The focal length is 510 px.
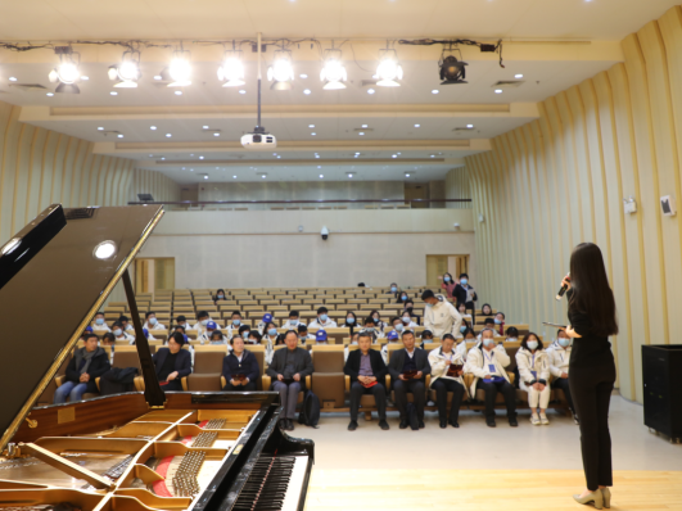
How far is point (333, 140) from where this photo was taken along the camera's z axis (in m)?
13.1

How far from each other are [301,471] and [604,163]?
24.9 feet

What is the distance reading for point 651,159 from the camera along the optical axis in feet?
22.2

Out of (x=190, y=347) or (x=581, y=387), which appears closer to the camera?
(x=581, y=387)

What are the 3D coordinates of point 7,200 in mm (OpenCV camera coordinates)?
(-6739, -1102, 10502)

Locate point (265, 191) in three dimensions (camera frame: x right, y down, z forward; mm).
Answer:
(-3138, -2636, 21398)

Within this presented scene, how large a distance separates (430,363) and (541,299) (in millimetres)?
5138

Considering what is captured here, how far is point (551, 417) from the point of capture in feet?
20.8

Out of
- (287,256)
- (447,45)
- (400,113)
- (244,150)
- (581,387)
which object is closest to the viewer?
(581,387)

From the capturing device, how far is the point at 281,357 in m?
6.61

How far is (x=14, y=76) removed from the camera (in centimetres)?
817

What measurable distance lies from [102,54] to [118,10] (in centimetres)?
121

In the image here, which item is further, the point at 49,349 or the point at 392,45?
the point at 392,45

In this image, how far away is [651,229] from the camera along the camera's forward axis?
22.4 ft

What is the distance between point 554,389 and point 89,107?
9739 mm

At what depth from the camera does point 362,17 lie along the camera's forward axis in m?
6.76

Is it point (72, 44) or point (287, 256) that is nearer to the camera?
point (72, 44)

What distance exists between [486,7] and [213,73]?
419cm

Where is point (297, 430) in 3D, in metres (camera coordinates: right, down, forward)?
(-0.51, 2.05, 6.02)

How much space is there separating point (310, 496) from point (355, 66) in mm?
6316

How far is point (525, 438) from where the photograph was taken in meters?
5.53

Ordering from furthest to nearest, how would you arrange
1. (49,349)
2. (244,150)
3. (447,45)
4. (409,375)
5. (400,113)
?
(244,150) > (400,113) > (447,45) > (409,375) > (49,349)

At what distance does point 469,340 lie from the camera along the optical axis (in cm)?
726
